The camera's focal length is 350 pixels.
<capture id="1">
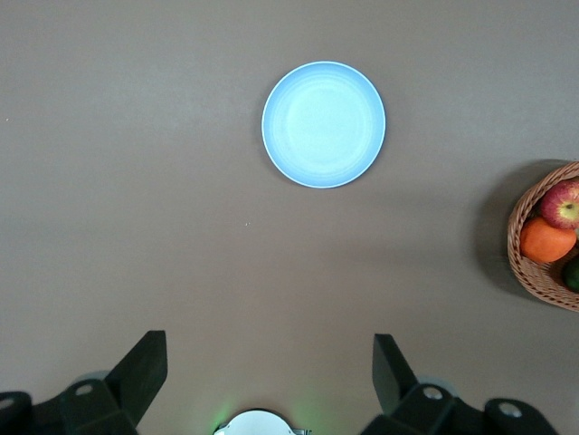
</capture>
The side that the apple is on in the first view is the right.
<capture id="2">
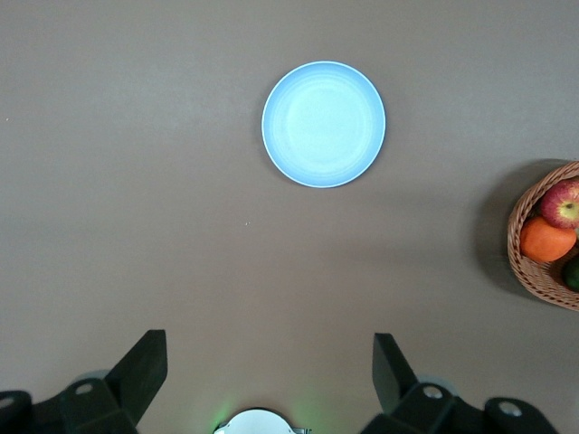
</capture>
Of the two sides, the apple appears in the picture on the right.
